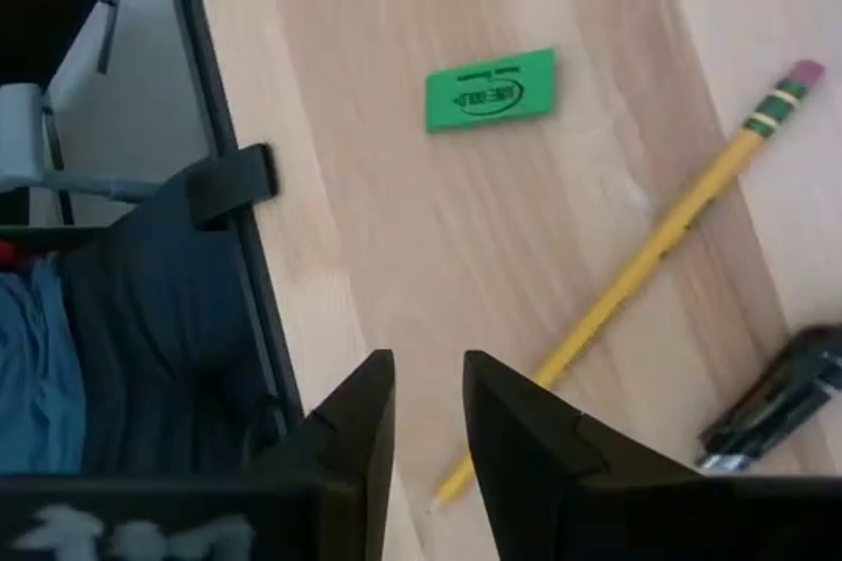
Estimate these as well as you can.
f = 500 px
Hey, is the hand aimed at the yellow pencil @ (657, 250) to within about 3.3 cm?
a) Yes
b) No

b

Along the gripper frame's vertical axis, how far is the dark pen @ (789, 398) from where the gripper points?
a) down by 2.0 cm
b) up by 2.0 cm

a

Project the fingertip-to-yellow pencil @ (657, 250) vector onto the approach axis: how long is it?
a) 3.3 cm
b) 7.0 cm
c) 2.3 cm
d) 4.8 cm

d

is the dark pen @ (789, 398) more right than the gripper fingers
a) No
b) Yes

b

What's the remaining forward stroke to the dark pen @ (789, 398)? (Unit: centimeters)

1.9 cm.

